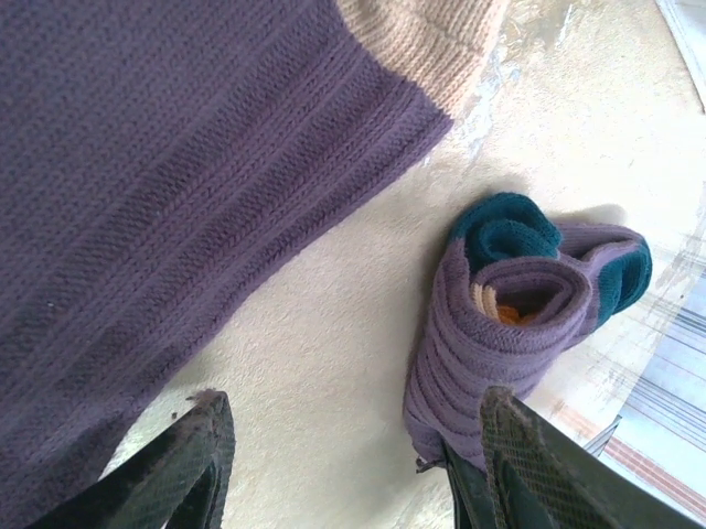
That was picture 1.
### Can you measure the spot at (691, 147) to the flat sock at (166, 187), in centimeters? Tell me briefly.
My estimate is 32.8 cm.

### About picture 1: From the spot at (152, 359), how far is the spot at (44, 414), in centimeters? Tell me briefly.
They're about 2.0 cm apart.

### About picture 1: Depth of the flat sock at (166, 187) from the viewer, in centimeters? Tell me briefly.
Roughly 7.0 cm.

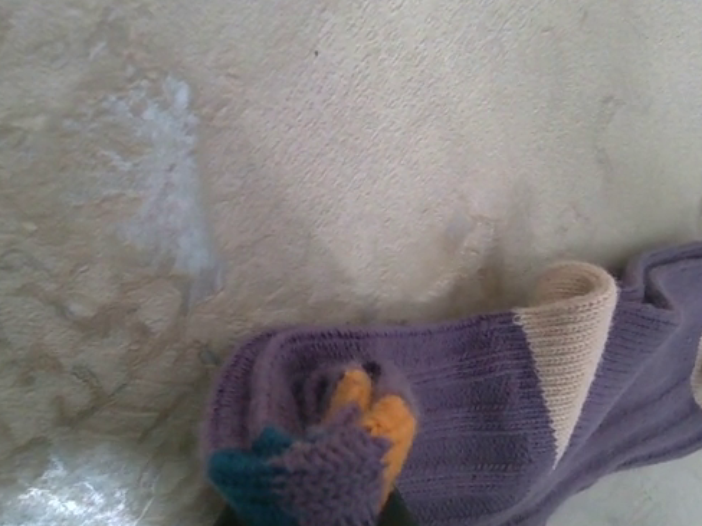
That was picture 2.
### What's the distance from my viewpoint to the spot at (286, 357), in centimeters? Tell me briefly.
Around 9.6 cm.

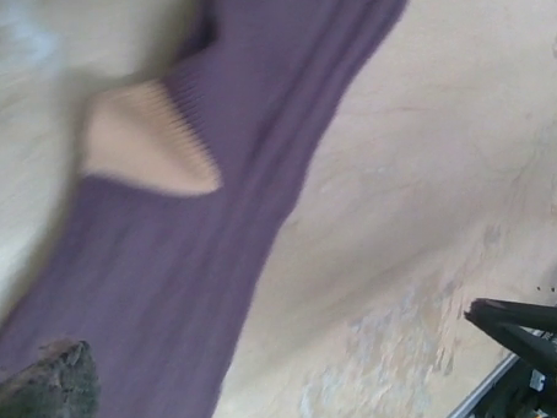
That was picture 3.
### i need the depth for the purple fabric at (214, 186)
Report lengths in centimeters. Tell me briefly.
Somewhere near 18.2 cm.

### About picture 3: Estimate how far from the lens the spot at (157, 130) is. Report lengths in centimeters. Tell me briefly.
About 17.1 cm.

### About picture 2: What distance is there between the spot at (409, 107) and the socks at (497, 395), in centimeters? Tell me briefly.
Somewhere around 6.5 cm.

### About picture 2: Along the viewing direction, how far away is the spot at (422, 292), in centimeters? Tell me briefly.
It's roughly 12.8 cm from the lens.

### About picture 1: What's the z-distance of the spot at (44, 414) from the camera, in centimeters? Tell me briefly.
7.6 cm, roughly.

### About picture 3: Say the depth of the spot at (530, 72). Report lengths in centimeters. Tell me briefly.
The camera is 33.3 cm from the spot at (530, 72).

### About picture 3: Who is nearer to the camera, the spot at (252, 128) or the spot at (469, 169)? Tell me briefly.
the spot at (252, 128)

